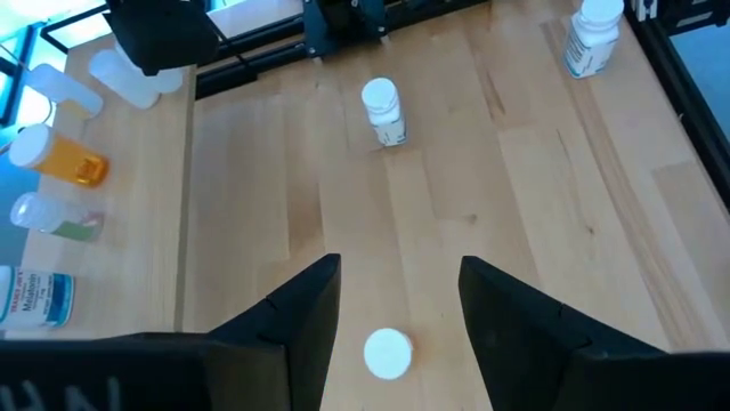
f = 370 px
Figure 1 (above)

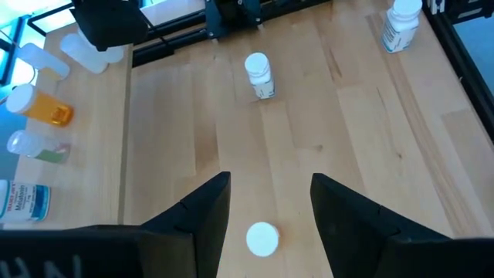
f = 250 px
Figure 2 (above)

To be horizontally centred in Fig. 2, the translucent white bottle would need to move right.
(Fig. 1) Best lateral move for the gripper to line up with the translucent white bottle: left.
